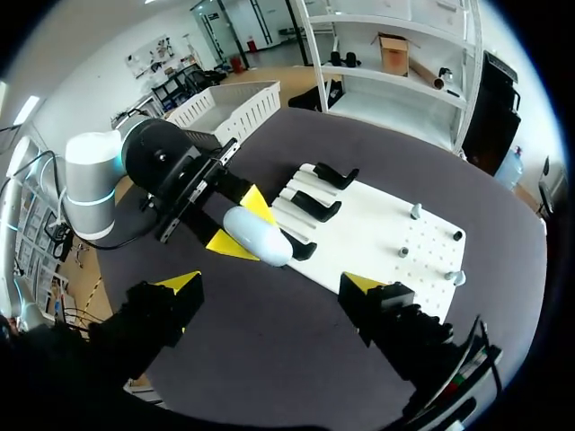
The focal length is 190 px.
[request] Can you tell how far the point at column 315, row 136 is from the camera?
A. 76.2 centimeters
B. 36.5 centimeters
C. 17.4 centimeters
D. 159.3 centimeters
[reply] B. 36.5 centimeters
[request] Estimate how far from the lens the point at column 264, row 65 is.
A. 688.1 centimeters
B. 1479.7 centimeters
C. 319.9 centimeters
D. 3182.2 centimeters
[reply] C. 319.9 centimeters
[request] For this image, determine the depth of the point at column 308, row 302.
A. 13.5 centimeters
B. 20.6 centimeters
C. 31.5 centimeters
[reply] B. 20.6 centimeters
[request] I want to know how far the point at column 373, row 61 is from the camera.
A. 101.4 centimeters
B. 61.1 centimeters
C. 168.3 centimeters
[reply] A. 101.4 centimeters
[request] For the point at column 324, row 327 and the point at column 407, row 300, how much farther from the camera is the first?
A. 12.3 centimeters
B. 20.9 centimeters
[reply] A. 12.3 centimeters
